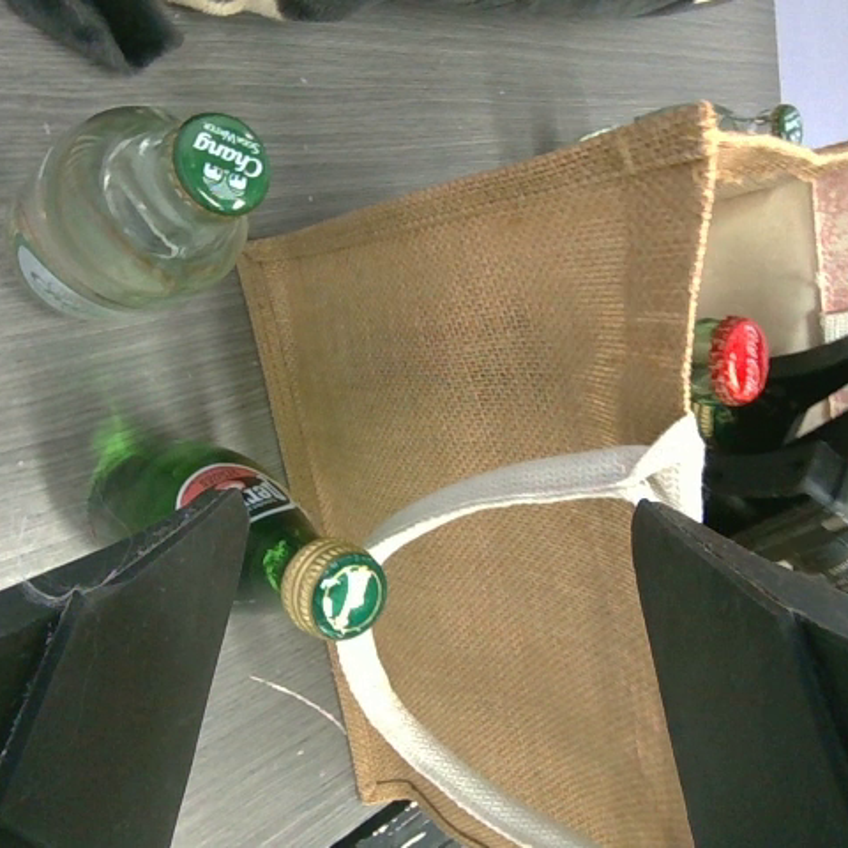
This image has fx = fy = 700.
Of the green cap near 218,151 and the canvas bag near 476,325, nearest the camera position is the green cap.
The physical width of the green cap near 218,151 comes out to 1 inch.
